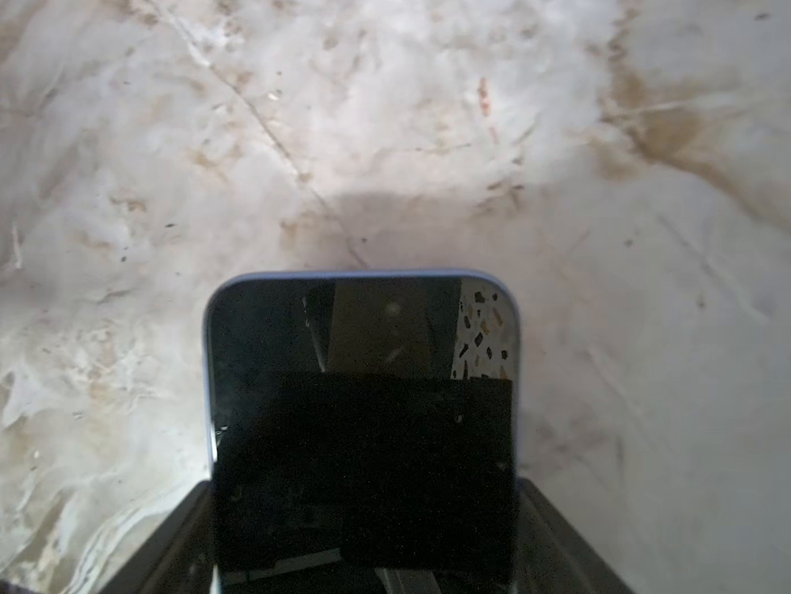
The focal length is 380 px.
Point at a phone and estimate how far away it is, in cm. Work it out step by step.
Position in the image: (362, 371)
Edges: (211, 448), (514, 447)
Size in pixels = √((514 - 211)² + (448 - 447)²) = 303 px
Real size ≈ 6.7 cm
Distance from the camera = focal length · real size / size in pixels = 380 · 6.7 / 303 = 8.4 cm
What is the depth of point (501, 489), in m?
0.084
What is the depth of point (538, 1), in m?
0.096
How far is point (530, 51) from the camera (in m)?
0.097
